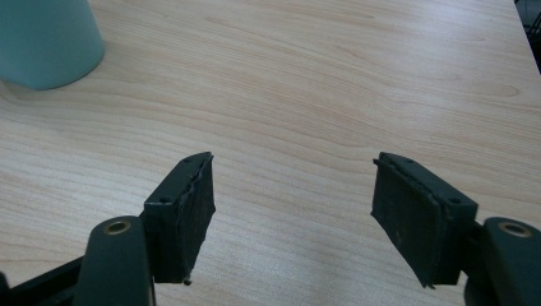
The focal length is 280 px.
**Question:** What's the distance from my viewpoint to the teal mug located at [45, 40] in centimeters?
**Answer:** 16.2 centimeters.

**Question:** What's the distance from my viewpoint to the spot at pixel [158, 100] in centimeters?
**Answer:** 18.3 centimeters.

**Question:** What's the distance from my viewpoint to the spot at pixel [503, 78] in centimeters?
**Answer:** 21.3 centimeters.

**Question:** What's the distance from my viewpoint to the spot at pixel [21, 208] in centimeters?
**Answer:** 13.8 centimeters.

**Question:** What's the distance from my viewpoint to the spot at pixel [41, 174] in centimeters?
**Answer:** 14.8 centimeters.

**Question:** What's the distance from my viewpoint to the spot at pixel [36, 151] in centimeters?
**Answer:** 15.6 centimeters.

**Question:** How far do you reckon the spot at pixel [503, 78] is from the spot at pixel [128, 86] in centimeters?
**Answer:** 27.9 centimeters.

